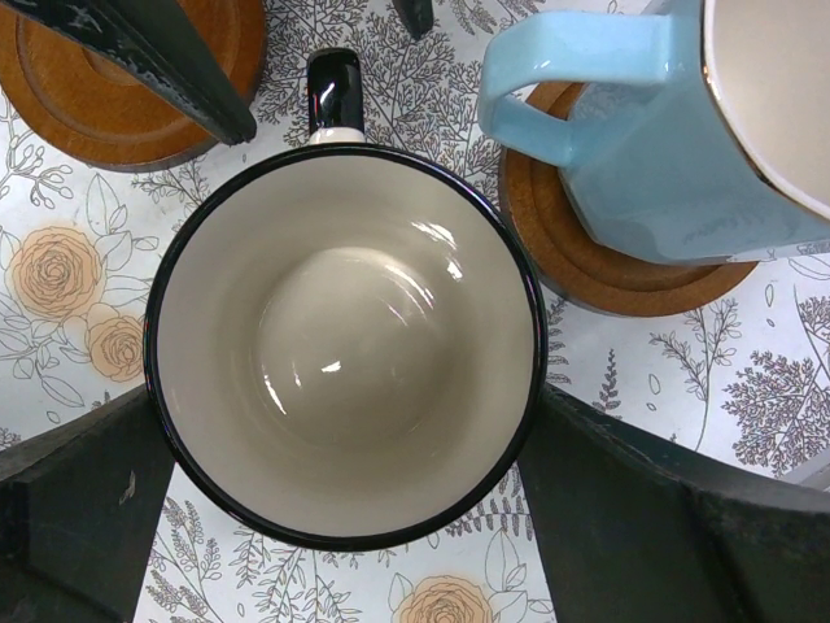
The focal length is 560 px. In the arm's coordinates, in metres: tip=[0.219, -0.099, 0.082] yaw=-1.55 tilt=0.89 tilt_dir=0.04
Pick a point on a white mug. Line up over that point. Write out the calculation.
White mug: pixel (346, 334)
Spot straight below the gripper: (343, 386)
Offset right in the picture ≈ 0.001 m
Offset up in the picture ≈ 0.014 m
Picture right, in the arm's axes = (cos(yaw), sin(yaw)) = (cos(-1.55), sin(-1.55)) = (0.021, -1.000)
Picture up, in the arm's axes = (-sin(yaw), cos(yaw)) = (1.000, 0.021)
Move = offset right × picture right + offset up × picture up = 0.001 × (0.021, -1.000) + 0.014 × (1.000, 0.021) = (0.014, -0.001) m
Target = tip + move = (0.219, -0.099) + (0.014, -0.001) = (0.233, -0.100) m
Length of the move = √(0.014² + (-0.001)²) = 0.014 m
Lined up before the move (within 0.02 m)? 0.014 < 0.02, so yes
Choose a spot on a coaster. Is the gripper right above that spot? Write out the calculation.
Coaster: pixel (629, 286)
Spot straight below the gripper: (343, 386)
Offset right in the picture ≈ 0.108 m
Offset up in the picture ≈ 0.031 m
Picture right, in the arm's axes = (cos(yaw), sin(yaw)) = (cos(-1.55), sin(-1.55)) = (0.021, -1.000)
Picture up, in the arm's axes = (-sin(yaw), cos(yaw)) = (1.000, 0.021)
Move = offset right × picture right + offset up × picture up = 0.108 × (0.021, -1.000) + 0.031 × (1.000, 0.021) = (0.033, -0.107) m
Target = tip + move = (0.219, -0.099) + (0.033, -0.107) = (0.252, -0.206) m
Length of the move = √(0.033² + (-0.107)²) = 0.112 m
Lined up (within 0.02 m)? 0.112 ≥ 0.02, so no
